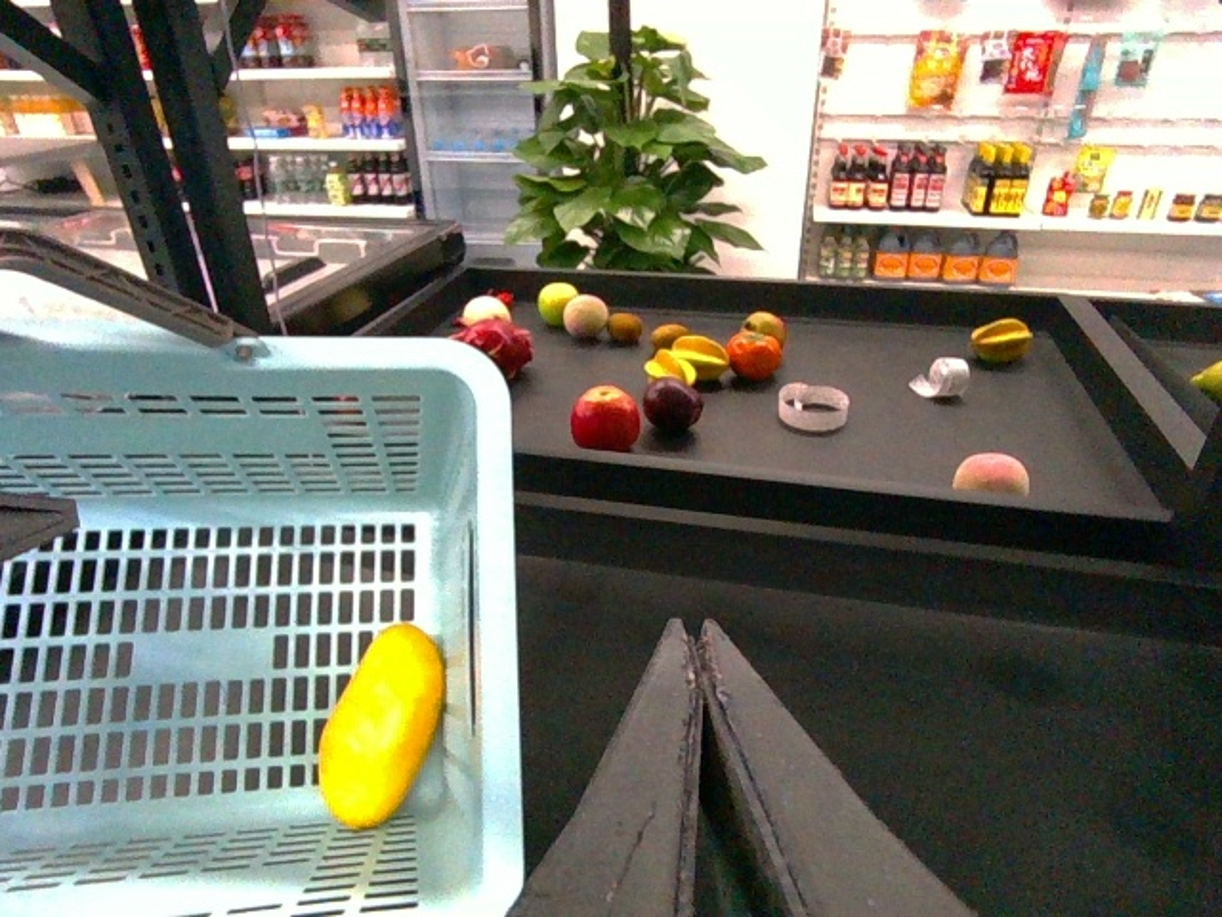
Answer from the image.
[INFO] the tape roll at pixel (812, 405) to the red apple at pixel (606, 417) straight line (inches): 13
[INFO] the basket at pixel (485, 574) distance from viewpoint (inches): 14
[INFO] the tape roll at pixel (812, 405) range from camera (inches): 44
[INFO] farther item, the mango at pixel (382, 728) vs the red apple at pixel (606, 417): red apple
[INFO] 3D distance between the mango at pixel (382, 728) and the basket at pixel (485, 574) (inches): 6
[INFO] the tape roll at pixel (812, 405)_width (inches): 4
